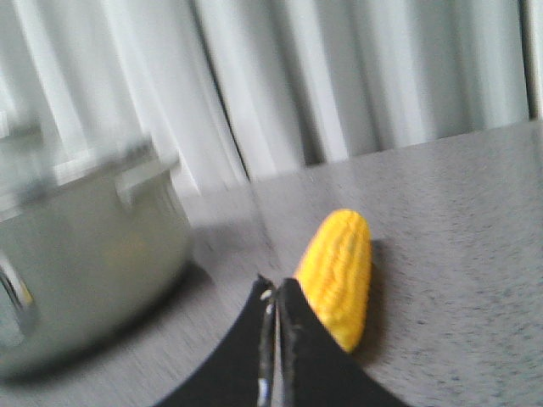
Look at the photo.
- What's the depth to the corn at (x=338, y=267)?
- roughly 26.4cm
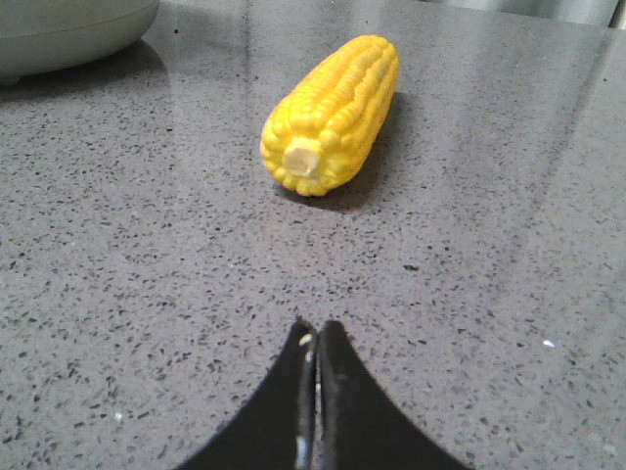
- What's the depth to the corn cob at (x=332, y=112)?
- roughly 20.6cm
